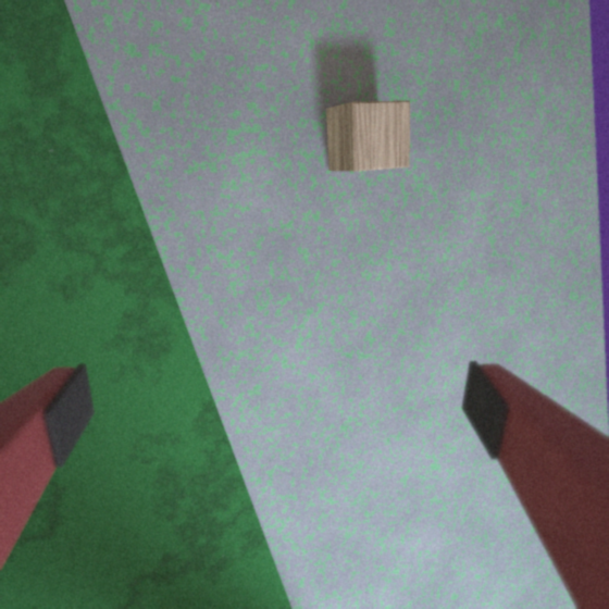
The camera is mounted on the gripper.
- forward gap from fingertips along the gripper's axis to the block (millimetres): 195
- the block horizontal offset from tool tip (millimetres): 48 to the right
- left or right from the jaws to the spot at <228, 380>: left
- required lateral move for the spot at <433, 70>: right
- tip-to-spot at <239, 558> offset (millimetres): 34 to the left; 250 down; 169 forward
